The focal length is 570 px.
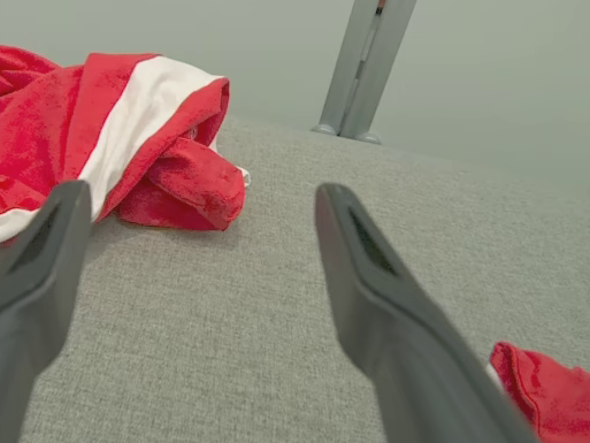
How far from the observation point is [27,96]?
0.306 m

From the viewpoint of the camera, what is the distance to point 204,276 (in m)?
0.300

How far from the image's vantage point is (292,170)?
42.2 cm

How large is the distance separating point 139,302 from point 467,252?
213 mm

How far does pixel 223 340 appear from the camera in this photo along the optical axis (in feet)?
0.887

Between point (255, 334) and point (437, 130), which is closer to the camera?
point (255, 334)

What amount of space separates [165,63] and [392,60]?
21.51 inches

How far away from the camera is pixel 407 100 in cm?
84.2

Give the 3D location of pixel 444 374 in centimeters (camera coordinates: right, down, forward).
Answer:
(1.7, 1.8, 7.4)

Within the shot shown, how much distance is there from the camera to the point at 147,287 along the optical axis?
28.2cm

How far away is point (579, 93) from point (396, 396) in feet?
2.905

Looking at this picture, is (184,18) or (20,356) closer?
(20,356)

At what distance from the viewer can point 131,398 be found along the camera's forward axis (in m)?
0.233

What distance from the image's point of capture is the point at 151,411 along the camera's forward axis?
232 millimetres

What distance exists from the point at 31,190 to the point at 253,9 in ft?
1.819

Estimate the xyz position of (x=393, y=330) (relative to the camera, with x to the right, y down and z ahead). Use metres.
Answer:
(0.013, 0.014, 0.080)

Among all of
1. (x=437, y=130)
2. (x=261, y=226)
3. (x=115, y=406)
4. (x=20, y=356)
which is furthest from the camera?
(x=437, y=130)

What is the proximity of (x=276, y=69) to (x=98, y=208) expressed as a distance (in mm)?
572

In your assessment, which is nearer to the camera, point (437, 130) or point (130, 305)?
point (130, 305)

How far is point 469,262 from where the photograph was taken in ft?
1.229

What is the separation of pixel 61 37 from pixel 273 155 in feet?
1.611

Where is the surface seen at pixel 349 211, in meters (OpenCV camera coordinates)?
(0.009, -0.002, 0.099)

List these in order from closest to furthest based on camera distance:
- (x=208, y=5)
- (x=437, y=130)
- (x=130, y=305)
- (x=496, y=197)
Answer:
(x=130, y=305), (x=496, y=197), (x=208, y=5), (x=437, y=130)
